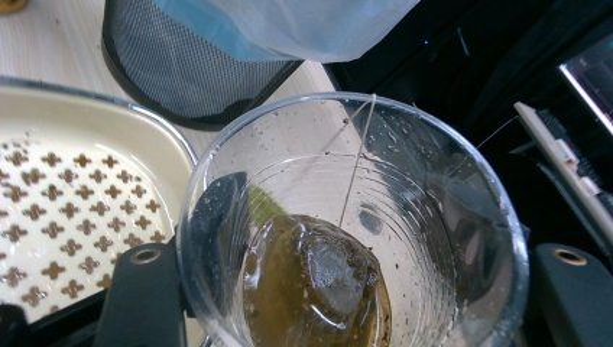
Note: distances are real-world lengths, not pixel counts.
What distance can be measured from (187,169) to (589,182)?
153.5 centimetres

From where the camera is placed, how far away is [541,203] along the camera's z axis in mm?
817

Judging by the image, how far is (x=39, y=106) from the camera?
5.73 inches

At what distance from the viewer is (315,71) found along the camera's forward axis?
0.588 metres

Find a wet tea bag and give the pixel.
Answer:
(314, 289)

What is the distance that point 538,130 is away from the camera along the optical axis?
1246 millimetres

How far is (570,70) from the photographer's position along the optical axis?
63.31 inches

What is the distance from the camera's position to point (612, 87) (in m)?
1.454

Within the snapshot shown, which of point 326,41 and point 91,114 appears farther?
point 326,41

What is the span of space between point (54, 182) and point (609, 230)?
1495mm

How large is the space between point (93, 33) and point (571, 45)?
2.091 meters

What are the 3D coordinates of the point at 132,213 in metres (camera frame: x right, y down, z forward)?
(-0.092, 0.021, 0.166)

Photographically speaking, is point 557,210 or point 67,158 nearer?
point 67,158

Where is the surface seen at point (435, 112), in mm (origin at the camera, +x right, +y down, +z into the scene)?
(955, -449, 2304)

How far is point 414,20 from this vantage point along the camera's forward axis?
4.996 feet

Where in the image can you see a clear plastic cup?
[354, 223]

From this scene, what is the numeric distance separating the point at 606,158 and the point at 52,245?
73.92 inches

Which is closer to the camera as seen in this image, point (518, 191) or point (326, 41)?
point (326, 41)

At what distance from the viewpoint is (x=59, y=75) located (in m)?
0.284
